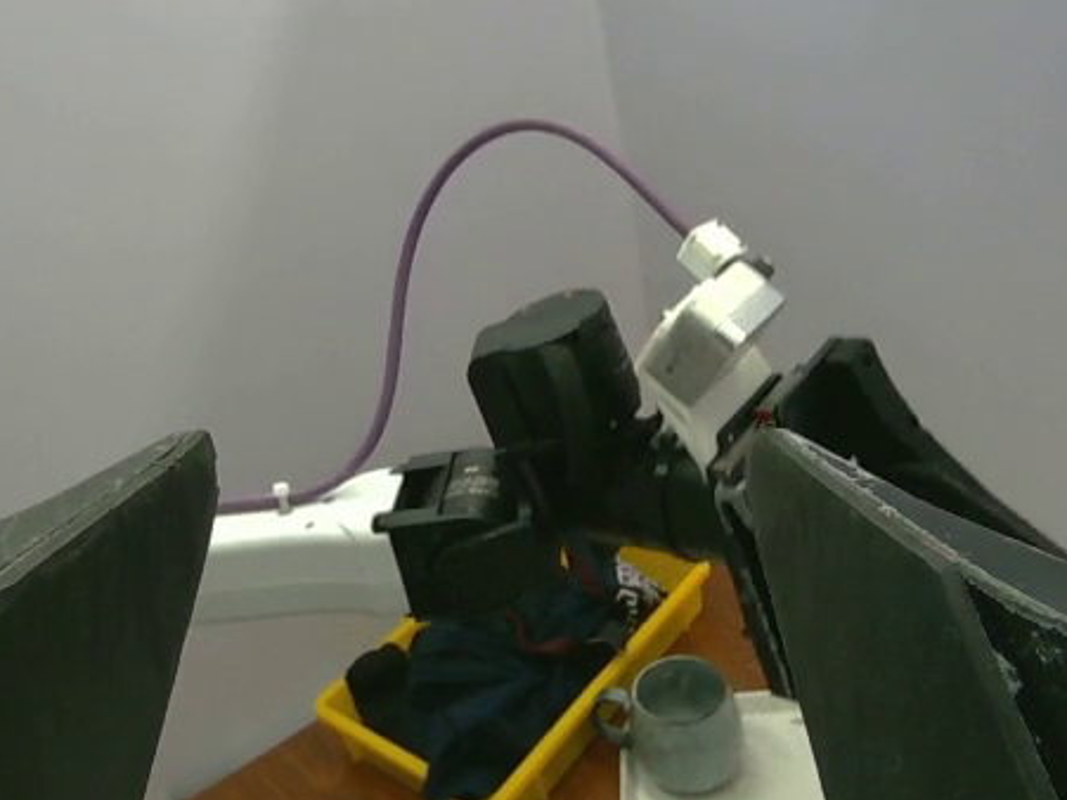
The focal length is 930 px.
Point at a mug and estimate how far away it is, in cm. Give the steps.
Location: (684, 723)
Edge pixels: (638, 758), (731, 696)
Apparent size = √((731 − 638)² + (758 − 696)²) = 112 px
Real size ≈ 9.7 cm
Distance from the camera = focal length × real size ÷ apparent size = 930 × 9.7 ÷ 112 = 80.5 cm
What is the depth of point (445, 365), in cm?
102.9
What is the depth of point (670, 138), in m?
1.036
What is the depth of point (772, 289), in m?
0.342
